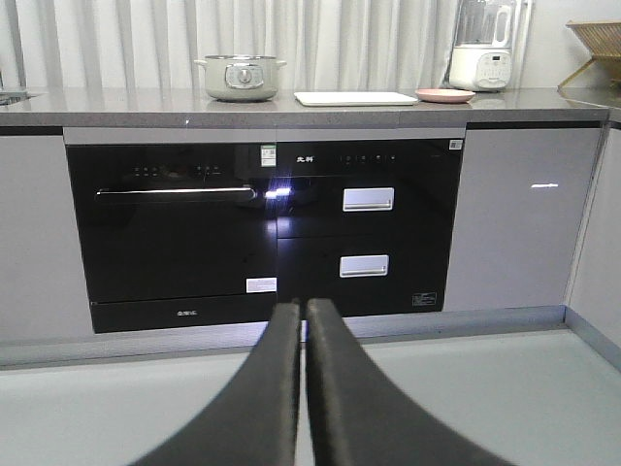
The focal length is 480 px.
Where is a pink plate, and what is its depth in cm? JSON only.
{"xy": [444, 94], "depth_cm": 161.9}
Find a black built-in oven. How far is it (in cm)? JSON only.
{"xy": [174, 234], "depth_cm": 145.3}
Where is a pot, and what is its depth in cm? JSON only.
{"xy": [241, 78], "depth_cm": 148.3}
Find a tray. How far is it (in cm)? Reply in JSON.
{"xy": [355, 98], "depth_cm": 163.2}
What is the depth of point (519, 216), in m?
1.61
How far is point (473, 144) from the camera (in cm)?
149.4
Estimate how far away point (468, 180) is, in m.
1.54
